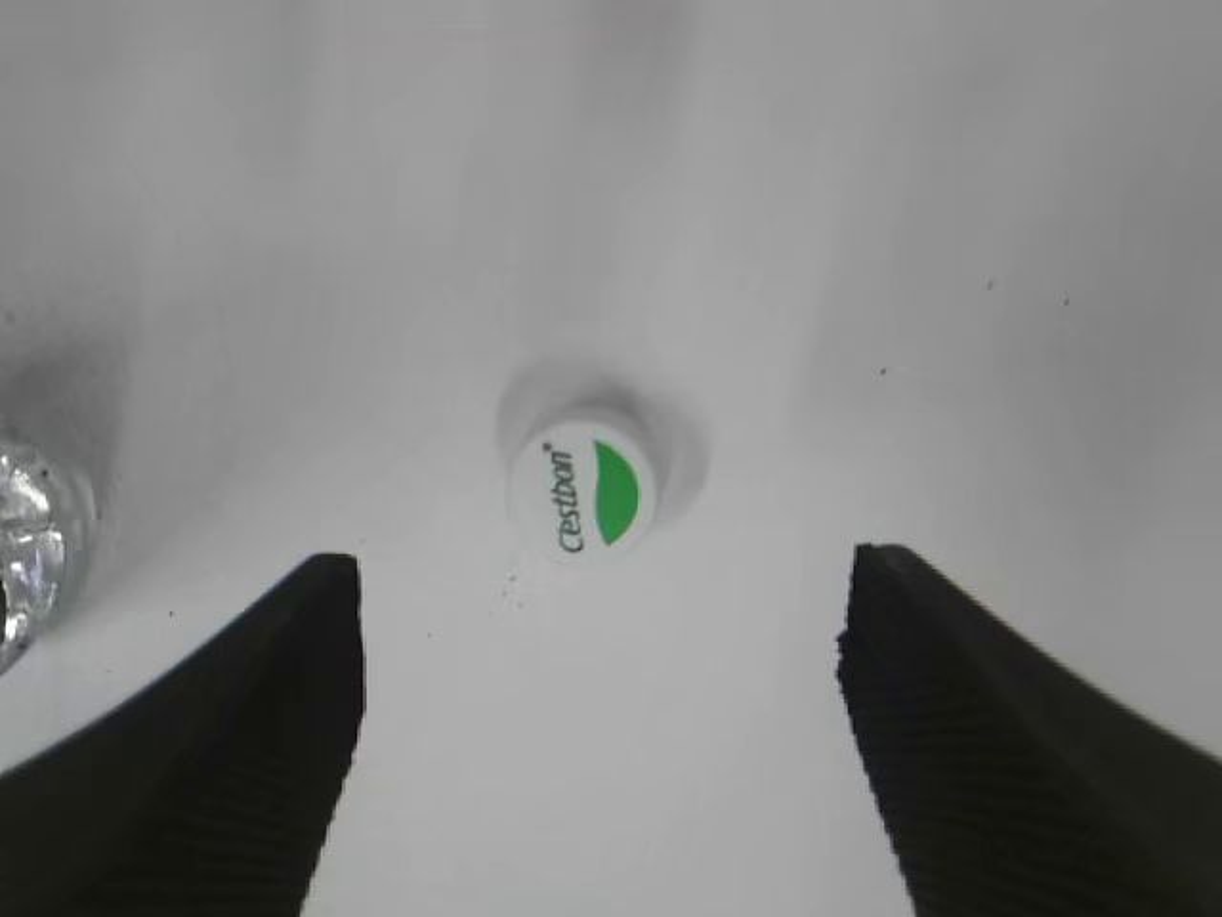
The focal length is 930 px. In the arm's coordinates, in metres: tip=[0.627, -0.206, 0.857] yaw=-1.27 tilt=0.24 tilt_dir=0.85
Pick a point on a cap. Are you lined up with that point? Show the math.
Cap: pixel (583, 491)
Spot straight below the gripper: (643, 472)
Offset right in the image ≈ -0.012 m
Offset up in the image ≈ -0.005 m
Image right, in the arm's axes = (cos(yaw), sin(yaw)) = (cos(-1.27), sin(-1.27)) = (0.296, -0.955)
Image up, in the arm's axes = (-sin(yaw), cos(yaw)) = (0.955, 0.296)
Move = offset right · image right + offset up · image up = -0.012 · (0.296, -0.955) + (-0.005) · (0.955, 0.296) = (-0.008, 0.010) m
Target = tip + move = (0.627, -0.206) + (-0.008, 0.010) = (0.619, -0.196) m
Distance to move = √((-0.008)² + 0.010²) = 0.013 m
Lined up (within 0.02 m)? 0.013 < 0.02, so yes
